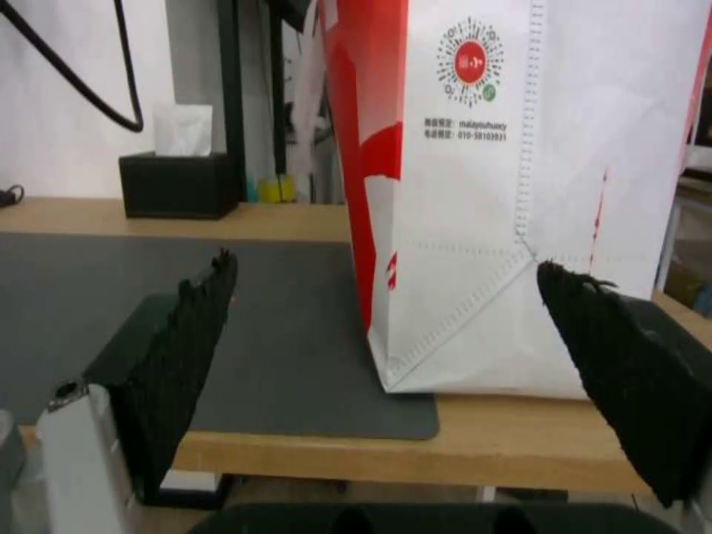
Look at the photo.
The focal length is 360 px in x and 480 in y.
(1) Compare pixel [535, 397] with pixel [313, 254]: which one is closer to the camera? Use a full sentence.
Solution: The nearer to the camera, of pixel [535, 397] and pixel [313, 254], is pixel [535, 397].
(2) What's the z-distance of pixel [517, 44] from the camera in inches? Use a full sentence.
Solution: The estimated depth of pixel [517, 44] from the camera is 9.5 in.
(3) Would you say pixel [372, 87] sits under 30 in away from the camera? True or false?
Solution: True.
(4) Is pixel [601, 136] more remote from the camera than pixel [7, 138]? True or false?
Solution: False.
